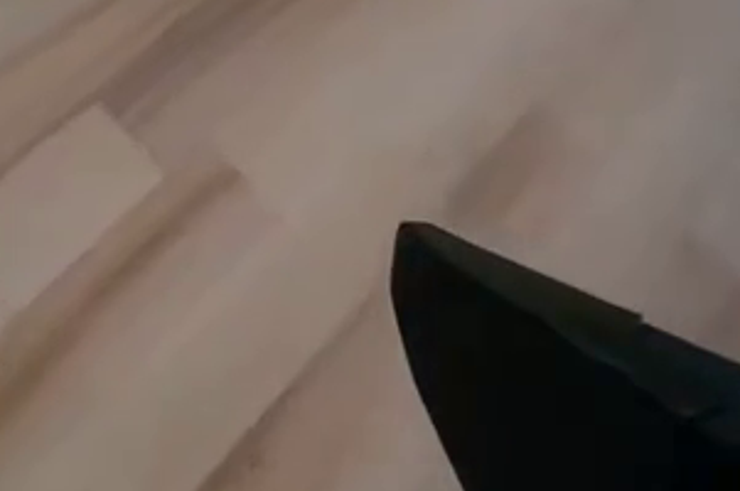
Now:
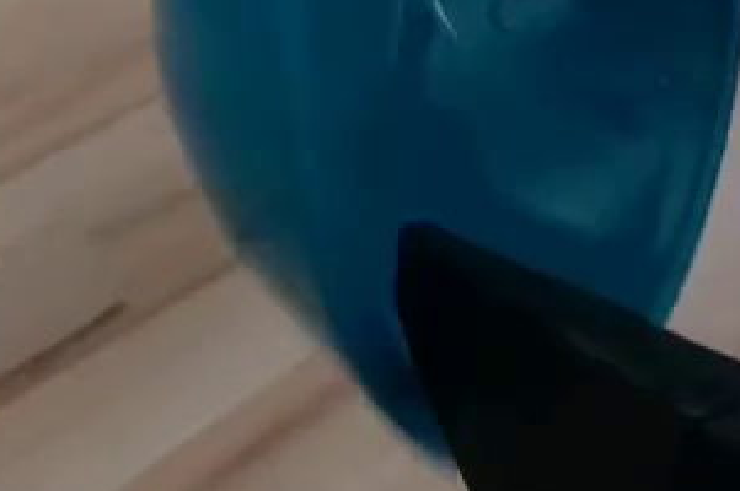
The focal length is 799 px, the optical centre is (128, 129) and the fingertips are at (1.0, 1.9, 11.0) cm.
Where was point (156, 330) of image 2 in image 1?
[16, 176]
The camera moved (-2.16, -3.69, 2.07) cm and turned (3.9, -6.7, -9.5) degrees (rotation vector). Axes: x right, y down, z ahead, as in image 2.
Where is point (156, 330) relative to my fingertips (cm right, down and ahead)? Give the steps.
Same point in image 1: (16, 176)
Lens distortion: small
Corrected for the turn = (16, 176) rotated by (-3.9, 6.7, 9.5) degrees = (99, 219)
Shift in y = 219 − 330 = -111 px
Pixels from centre = 219 − 129 = 90 px
Depth = (focal length × move down − pixels from centre × move ahead) ÷ shift = (799 × (-3.69) − 90 × 2.07) ÷ (-111) = (-2948.31 − 186.3) ÷ (-111) = -3134.61 ÷ (-111) = 28.2 cm
Right of the camera = (x − centre x) × depth ÷ focal length = (156 − 128) × 28.2 ÷ 799 = 1.0 cm
Down from the camera = (y − centre y) × depth ÷ focal length = (330 − 129) × 28.2 ÷ 799 = 7.1 cm
Offset = (right, down, depth) − fingertips = (1.0, 7.1, 28.2) − (1.0, 1.9, 11.0) = (0.0, 5.2, 17.2) cm
Between the fingers? no
